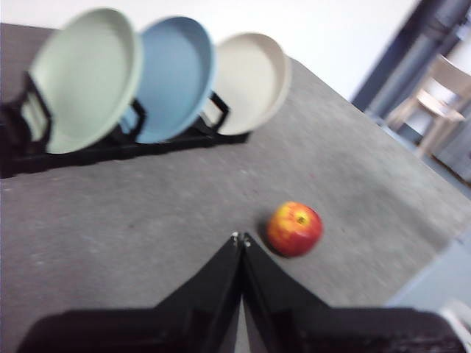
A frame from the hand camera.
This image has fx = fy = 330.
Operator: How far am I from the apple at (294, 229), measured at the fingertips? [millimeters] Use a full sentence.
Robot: The distance separating the apple at (294, 229) from the fingertips is 323 millimeters.
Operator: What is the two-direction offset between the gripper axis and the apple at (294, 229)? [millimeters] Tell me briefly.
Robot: You'd move 72 millimeters to the right and 149 millimeters down.
